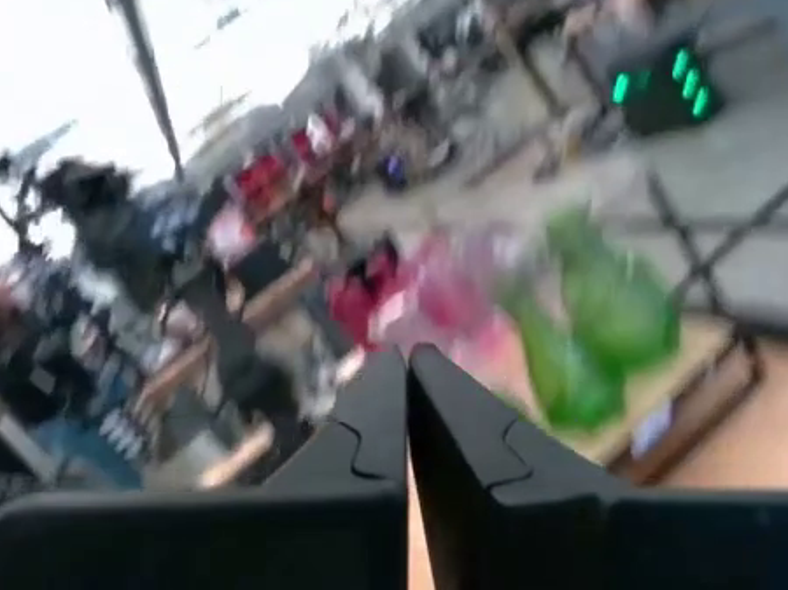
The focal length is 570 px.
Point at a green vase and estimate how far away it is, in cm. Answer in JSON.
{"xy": [620, 309], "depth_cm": 41.0}
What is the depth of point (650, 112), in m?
3.327
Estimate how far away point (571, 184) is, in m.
3.701
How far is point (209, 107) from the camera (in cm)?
436.3
